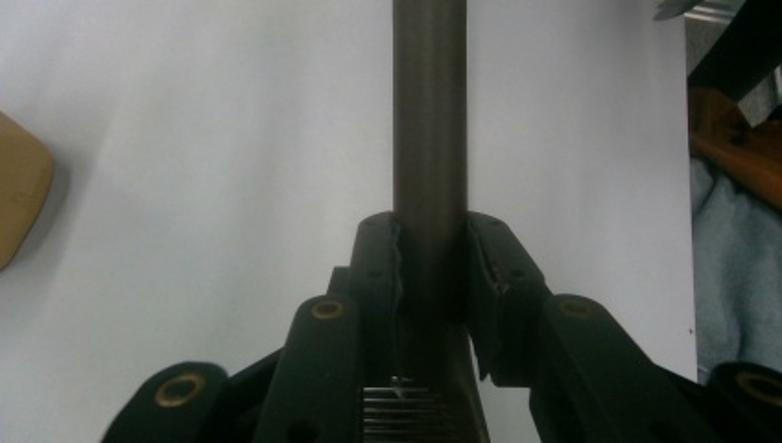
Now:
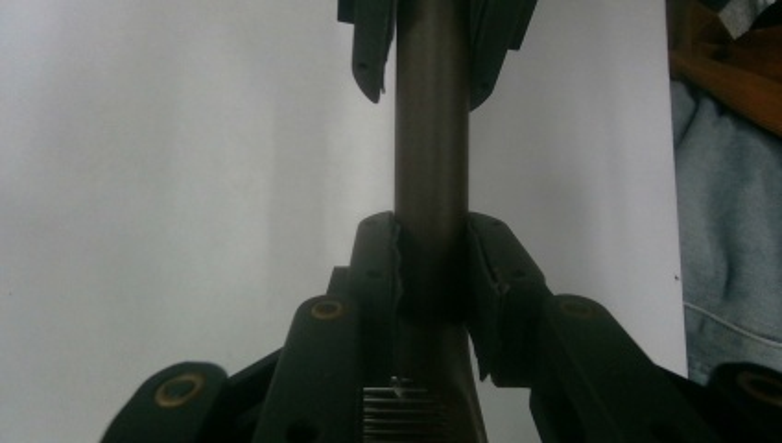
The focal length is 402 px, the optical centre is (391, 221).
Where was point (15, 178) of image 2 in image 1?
[128, 176]
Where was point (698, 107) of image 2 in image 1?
[715, 184]
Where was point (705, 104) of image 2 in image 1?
[722, 181]
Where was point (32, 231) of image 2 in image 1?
[134, 222]
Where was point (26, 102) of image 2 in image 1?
[146, 116]
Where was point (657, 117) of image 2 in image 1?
[677, 186]
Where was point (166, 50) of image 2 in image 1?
[263, 86]
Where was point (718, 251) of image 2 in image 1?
[731, 319]
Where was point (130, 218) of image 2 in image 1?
[215, 220]
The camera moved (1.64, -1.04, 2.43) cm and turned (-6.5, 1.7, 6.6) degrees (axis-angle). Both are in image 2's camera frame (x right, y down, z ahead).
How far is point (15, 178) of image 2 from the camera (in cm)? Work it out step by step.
Match in image 1: (128, 176)
Lens distortion: small
Without the rotation = (128, 176) rotated by (6.5, -1.7, -6.6) degrees = (100, 160)
Shift in x = 100 - 15 = 85 px
Pixels from centre = 100 - 391 = -291 px
Depth = (focal length * move right - pixels from centre * move ahead) / shift = (402 * 1.64 - (-291) * 2.43) / 85 = (659.28 - (-707.13)) / 85 = 1366.41 / 85 = 16.1 cm
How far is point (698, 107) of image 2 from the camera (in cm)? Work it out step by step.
Match in image 1: (715, 184)
Lens distortion: small
Without the rotation = (715, 184) rotated by (6.5, -1.7, -6.6) degrees = (694, 102)
Shift in y = 102 - 107 = -5 px, too small to triangulate
Depth by eye: about 28.0 cm
